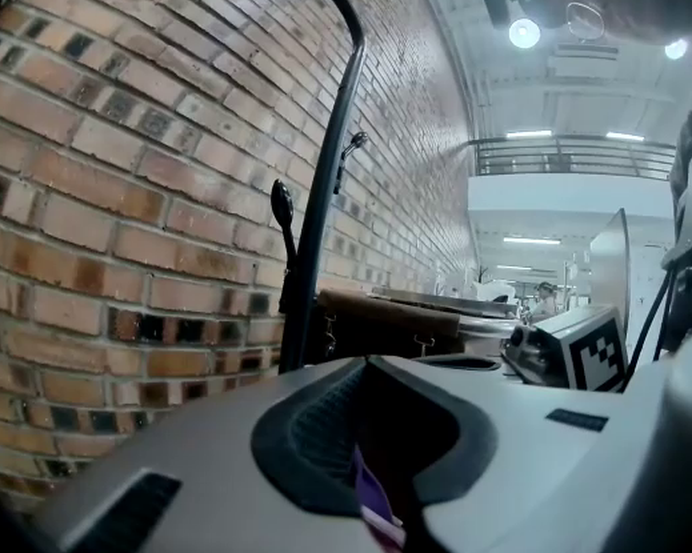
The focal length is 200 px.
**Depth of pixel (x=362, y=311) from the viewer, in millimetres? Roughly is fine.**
351

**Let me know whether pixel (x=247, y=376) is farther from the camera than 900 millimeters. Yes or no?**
No

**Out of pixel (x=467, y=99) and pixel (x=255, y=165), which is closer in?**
pixel (x=255, y=165)

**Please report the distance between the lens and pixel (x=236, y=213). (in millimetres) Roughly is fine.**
346

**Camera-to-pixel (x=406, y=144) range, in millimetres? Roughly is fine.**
848

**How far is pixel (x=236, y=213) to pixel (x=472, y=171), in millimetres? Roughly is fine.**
4172

